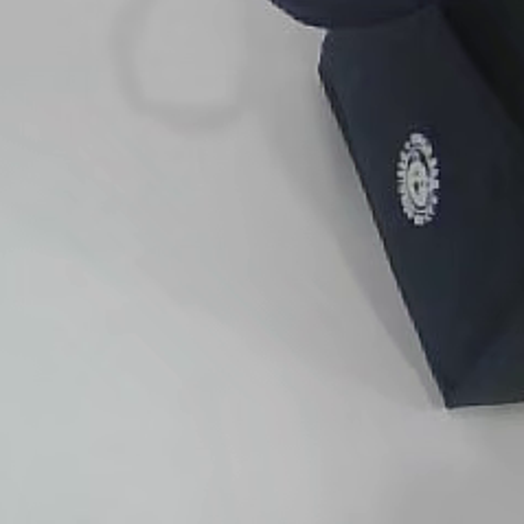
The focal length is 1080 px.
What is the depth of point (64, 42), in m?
0.561
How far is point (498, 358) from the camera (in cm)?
40.2
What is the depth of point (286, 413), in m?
0.426
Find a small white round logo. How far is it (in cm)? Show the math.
Location: (417, 172)
Edge pixels: (418, 134), (418, 224)
Size in pixels = 224 - 134 = 90 px
Real size ~ 3.5 cm
Depth = focal length * real size / size in pixels = 1080 * 3.5 / 90 = 42.0 cm
